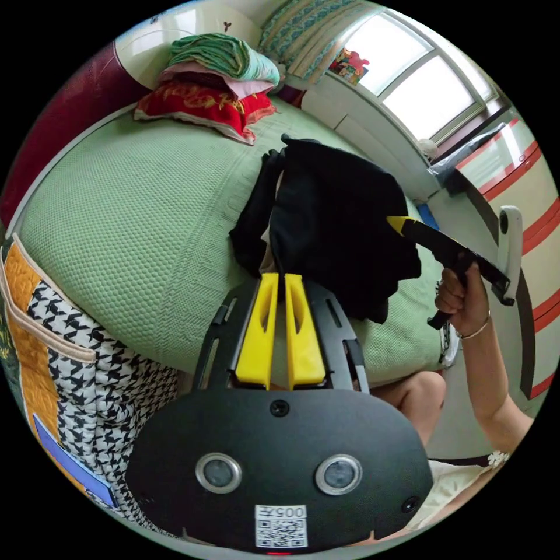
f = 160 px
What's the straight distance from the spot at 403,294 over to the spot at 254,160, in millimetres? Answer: 607
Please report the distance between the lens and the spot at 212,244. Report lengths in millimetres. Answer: 227
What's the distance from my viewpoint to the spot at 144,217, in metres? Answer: 0.178
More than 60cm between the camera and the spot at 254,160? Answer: no
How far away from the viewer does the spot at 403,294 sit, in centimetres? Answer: 47.2
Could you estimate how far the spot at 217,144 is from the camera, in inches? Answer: 12.0
